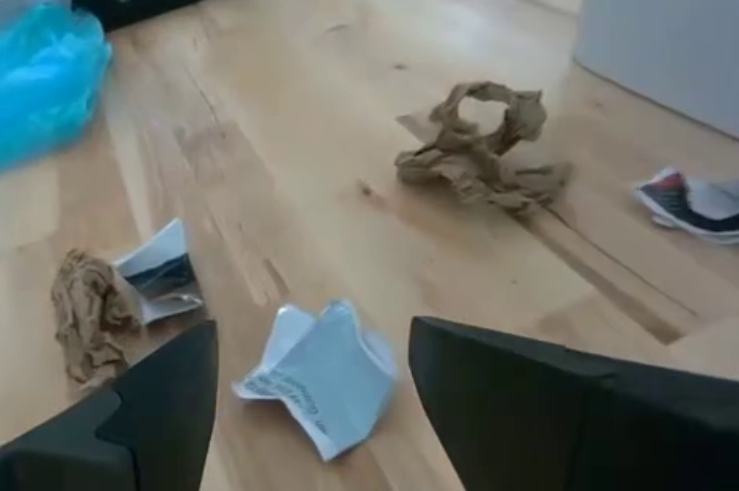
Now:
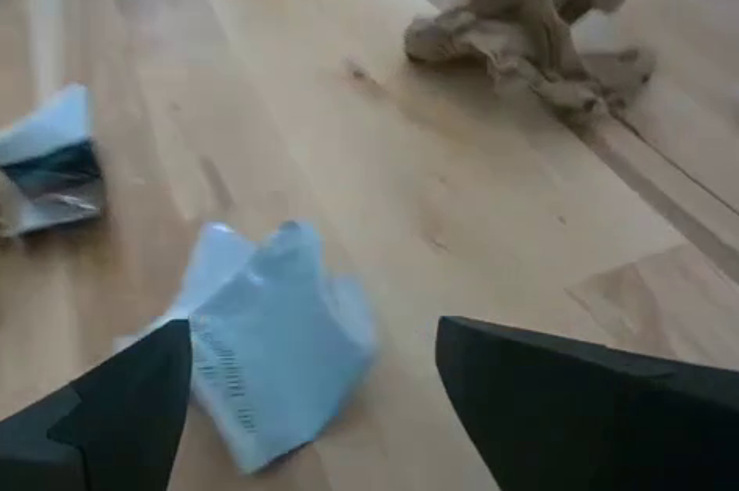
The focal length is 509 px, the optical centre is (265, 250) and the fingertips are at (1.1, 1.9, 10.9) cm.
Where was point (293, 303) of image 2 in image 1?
[343, 353]
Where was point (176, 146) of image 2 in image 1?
[244, 253]
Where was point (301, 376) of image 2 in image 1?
[354, 397]
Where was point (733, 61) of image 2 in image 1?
[624, 165]
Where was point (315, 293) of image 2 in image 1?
[357, 345]
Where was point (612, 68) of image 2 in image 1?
[538, 179]
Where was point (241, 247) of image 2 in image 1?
[306, 318]
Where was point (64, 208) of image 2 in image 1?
[179, 303]
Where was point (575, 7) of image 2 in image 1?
[508, 139]
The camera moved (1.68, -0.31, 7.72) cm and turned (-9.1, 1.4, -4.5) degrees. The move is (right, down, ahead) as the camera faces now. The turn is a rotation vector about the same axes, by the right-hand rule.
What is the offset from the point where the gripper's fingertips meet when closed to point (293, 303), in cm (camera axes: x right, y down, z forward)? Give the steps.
In image 1: (343, 353)
Lens distortion: small
With the camera's turn undone = (343, 353) rotated by (9.1, -1.4, 4.5) degrees = (324, 276)
Shift in x = 324 − 293 = 31 px
Pixels from centre = 324 − 265 = 59 px
Depth = (focal length × move right − pixels from centre × move ahead) / shift = (509 × 1.68 − 59 × 7.72) / 31 = (855.12 − 455.48) / 31 = 399.64 / 31 = 12.9 cm
Right of the camera = (x − centre x) × depth / focal length = (293 − 265) × 12.9 / 509 = 0.7 cm
Down from the camera = (y − centre y) × depth / focal length = (303 − 250) × 12.9 / 509 = 1.3 cm
Offset = (right, down, depth) − fingertips = (0.7, 1.3, 12.9) − (1.1, 1.9, 10.9) = (-0.4, -0.6, 2.0) cm
Would closing now pinch that exact spot? no
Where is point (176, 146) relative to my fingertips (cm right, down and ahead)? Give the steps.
In image 1: (244, 253)
Lens distortion: small
With the camera's turn undone = (244, 253) rotated by (9.1, -1.4, 4.5) degrees = (234, 169)
Shift in x = 234 − 176 = 58 px
Pixels from centre = 234 − 265 = -31 px
Depth = (focal length × move right − pixels from centre × move ahead) / shift = (509 × 1.68 − (-31) × 7.72) / 58 = (855.12 − (-239.32)) / 58 = 1094.44 / 58 = 18.9 cm
Right of the camera = (x − centre x) × depth / focal length = (176 − 265) × 18.9 / 509 = -3.3 cm
Down from the camera = (y − centre y) × depth / focal length = (146 − 250) × 18.9 / 509 = -3.9 cm
Offset = (right, down, depth) − fingertips = (-3.3, -3.9, 18.9) − (1.1, 1.9, 10.9) = (-4.4, -5.8, 8.0) cm
Would closing now pinch that exact spot? no
